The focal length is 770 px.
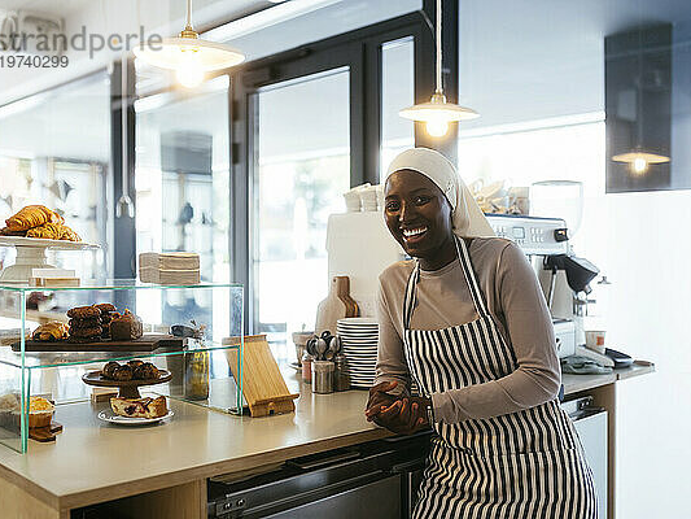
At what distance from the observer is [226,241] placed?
469 centimetres

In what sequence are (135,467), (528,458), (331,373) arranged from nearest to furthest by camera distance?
(135,467) < (528,458) < (331,373)

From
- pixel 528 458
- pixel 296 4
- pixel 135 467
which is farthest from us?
pixel 296 4

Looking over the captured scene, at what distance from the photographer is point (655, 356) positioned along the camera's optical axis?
2.92 metres

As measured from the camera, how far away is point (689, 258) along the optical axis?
2800mm

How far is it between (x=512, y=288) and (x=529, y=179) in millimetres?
1593

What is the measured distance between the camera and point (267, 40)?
14.4ft

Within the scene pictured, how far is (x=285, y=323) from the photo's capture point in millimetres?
4423

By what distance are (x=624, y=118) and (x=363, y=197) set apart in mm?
1095

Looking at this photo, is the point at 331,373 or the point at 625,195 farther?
the point at 625,195

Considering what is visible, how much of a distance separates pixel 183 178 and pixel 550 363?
3488 millimetres

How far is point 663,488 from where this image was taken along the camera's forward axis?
2903 mm

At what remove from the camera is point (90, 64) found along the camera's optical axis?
15.1 ft

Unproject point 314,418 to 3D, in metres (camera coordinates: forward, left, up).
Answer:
(1.98, 0.08, -0.41)

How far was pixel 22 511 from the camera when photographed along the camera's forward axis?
1.55 metres

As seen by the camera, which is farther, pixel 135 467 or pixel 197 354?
pixel 197 354

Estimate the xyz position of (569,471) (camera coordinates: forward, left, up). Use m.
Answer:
(1.83, -0.54, -0.51)

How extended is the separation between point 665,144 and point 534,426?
1.49 metres

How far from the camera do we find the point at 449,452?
6.27 feet

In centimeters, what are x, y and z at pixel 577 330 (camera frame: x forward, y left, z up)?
(281, -86, -26)

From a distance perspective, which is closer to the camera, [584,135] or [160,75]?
[584,135]

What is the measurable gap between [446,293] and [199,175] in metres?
3.19

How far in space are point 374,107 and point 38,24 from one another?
1.86 metres
